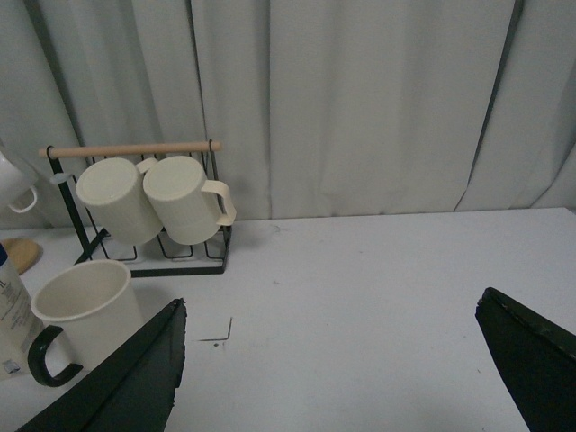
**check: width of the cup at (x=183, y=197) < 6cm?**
No

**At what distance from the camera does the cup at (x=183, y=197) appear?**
Roughly 42cm

